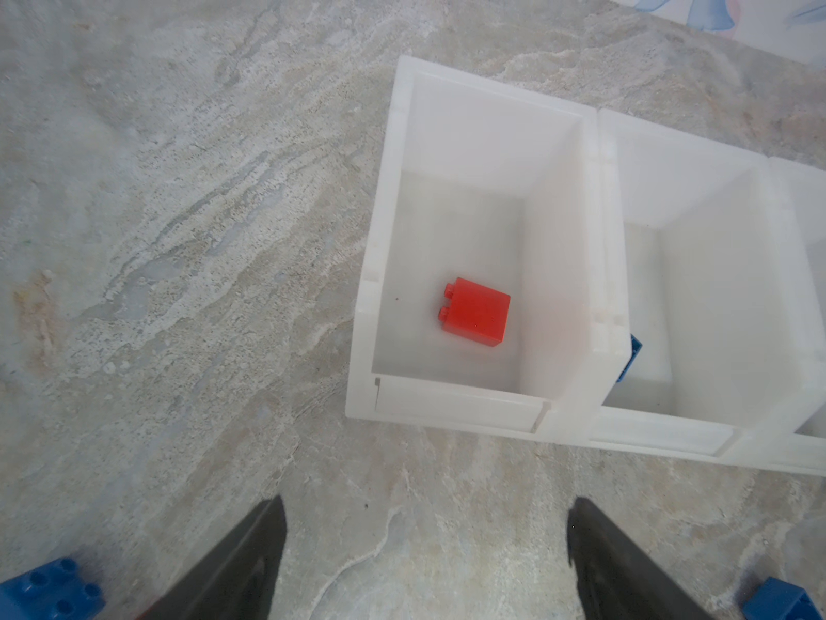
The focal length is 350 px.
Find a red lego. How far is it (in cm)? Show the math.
Pixel: (474, 313)
Opposite edges: (444, 302), (506, 322)
Apparent size = sqrt((506 - 444)**2 + (322 - 302)**2) = 65 px
Real size ~ 4.2 cm
Depth = focal length * real size / apparent size = 350 * 4.2 / 65 = 22.6 cm
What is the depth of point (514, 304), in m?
0.249
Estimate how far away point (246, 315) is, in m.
0.217
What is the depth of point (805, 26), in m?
0.398
